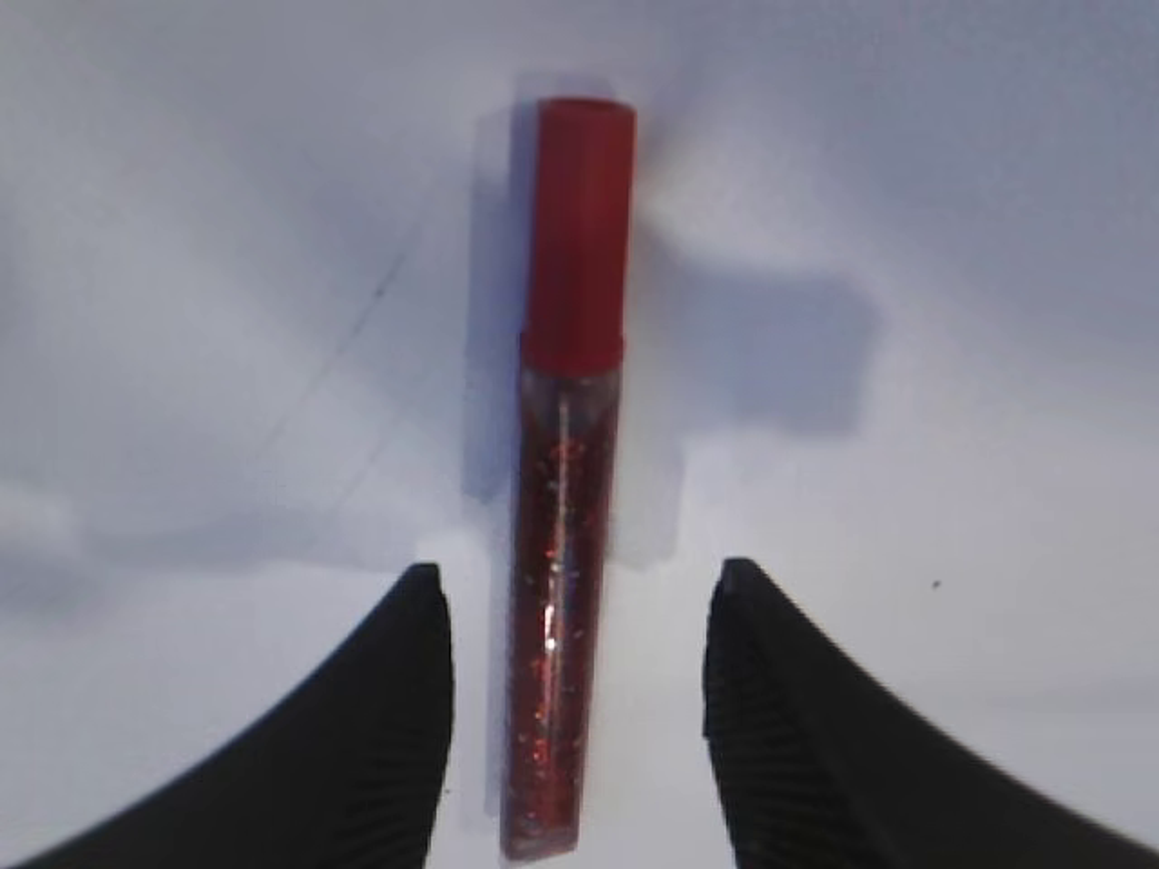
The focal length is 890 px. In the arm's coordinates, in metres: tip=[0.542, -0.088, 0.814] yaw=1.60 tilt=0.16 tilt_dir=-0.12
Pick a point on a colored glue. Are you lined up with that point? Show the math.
Colored glue: at (567, 544)
Where the gripper would land: (575, 542)
Gap right in the image ≈ -0.001 m
Gap up in the image ≈ 0.000 m
Image right, in the arm's axes = (cos(yaw), sin(yaw)) = (cos(1.60), sin(1.60)) = (-0.029, 1.000)
Image up, in the arm's axes = (-sin(yaw), cos(yaw)) = (-1.000, -0.029)
Move = gap right × image right + gap up × image up = -0.001 × (-0.029, 1.000) + 0.000 × (-1.000, -0.029) = (0.000, -0.001) m
Goal = tip + move = (0.542, -0.088) + (0.000, -0.001) = (0.542, -0.089) m
Length of the move = √(0.000² + (-0.001)²) = 0.001 m
Lined up (within 0.02 m)? 0.001 < 0.02, so yes
